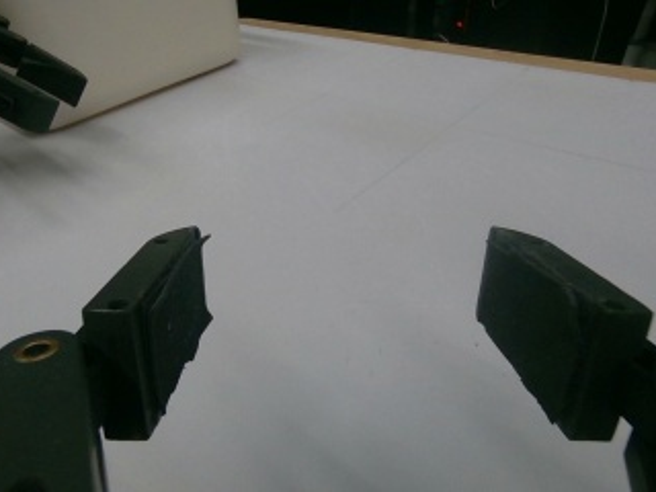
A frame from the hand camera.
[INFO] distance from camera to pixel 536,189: 0.25 m.
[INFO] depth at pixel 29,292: 0.20 m.
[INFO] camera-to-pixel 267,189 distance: 0.26 m.
